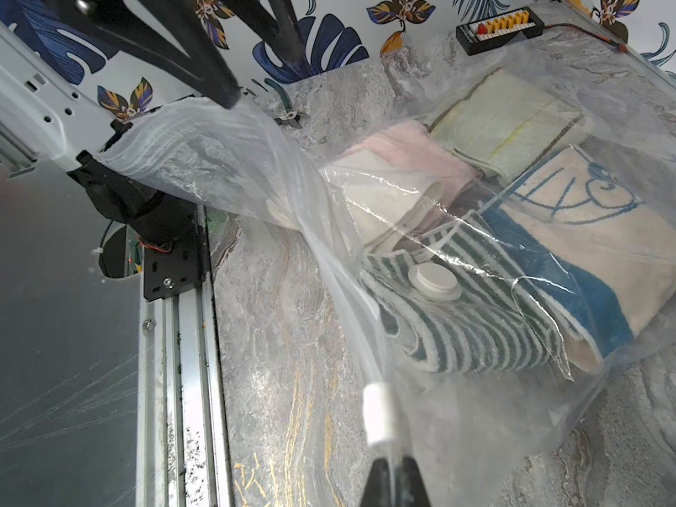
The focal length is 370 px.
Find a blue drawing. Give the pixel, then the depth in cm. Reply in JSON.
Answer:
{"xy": [596, 232], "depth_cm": 37.1}

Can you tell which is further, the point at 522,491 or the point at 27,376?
the point at 27,376

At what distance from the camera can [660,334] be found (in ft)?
1.081

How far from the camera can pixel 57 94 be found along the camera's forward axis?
0.403 m

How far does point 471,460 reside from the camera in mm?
319

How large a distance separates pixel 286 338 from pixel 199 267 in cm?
15.8

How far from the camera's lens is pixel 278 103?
691 millimetres

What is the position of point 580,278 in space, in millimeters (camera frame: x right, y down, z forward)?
(245, 23, 339)

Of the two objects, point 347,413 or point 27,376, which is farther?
point 27,376

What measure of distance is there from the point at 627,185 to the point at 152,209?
60.0 centimetres

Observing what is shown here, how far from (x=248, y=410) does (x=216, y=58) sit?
317 mm

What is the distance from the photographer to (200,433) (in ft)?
1.302

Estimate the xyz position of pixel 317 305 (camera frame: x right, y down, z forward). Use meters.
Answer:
(-0.020, 0.057, 0.444)

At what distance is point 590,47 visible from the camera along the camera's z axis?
59.9 cm

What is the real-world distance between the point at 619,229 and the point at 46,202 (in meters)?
0.796

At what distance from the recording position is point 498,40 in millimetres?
646

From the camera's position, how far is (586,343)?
0.316 metres

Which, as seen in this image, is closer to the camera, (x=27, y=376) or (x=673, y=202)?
(x=673, y=202)
